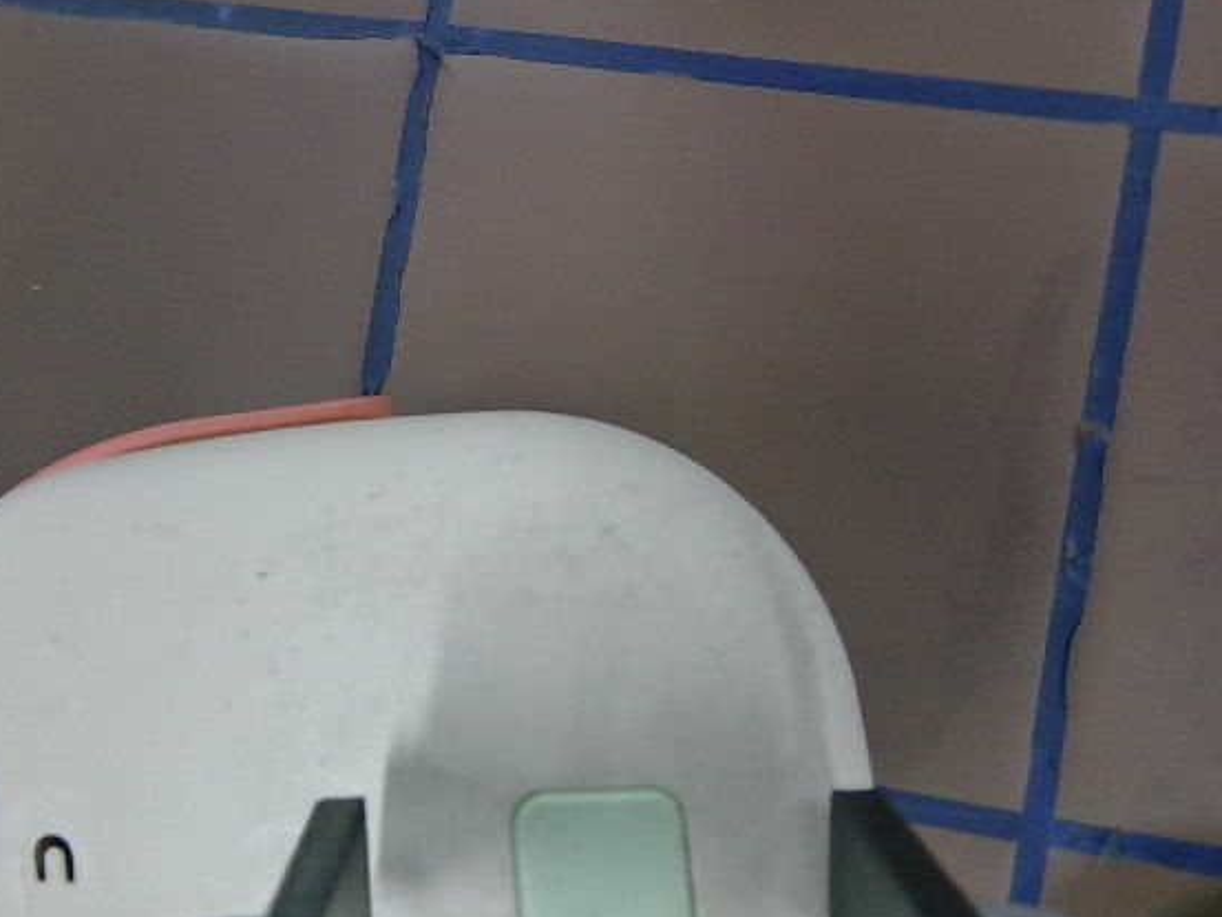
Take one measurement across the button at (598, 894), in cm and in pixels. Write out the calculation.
Physical span ≈ 2.8 cm
Opposite edges: (518, 899), (690, 889)
Span in the image = √((690 - 518)² + (899 - 889)²) = 172 px
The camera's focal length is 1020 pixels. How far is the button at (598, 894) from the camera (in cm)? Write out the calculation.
Depth = focal length · physical span / span in the image = 1020 · 2.8 / 172 = 16.6 cm
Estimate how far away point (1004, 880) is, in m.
0.34
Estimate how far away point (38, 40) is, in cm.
38.4
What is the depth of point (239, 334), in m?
0.37
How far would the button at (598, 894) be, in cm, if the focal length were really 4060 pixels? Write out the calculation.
Depth = focal length · physical span / span in the image = 4060 · 2.8 / 172 = 66.1 cm
